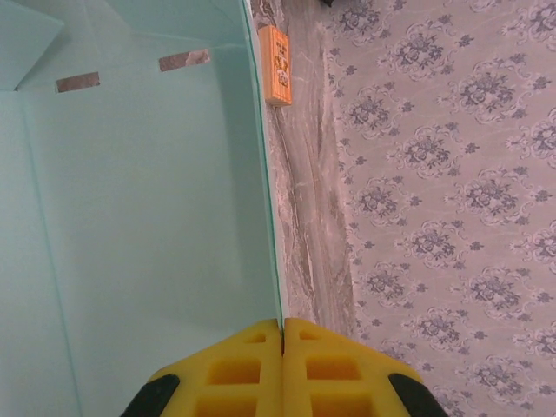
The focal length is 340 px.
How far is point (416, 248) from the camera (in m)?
0.437
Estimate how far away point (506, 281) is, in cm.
39.3
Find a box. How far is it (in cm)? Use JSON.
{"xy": [137, 260], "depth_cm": 14.3}
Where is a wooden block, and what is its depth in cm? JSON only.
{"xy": [274, 43], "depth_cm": 27.8}
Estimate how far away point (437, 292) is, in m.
0.435
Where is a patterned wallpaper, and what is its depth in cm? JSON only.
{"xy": [443, 87], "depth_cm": 38.6}
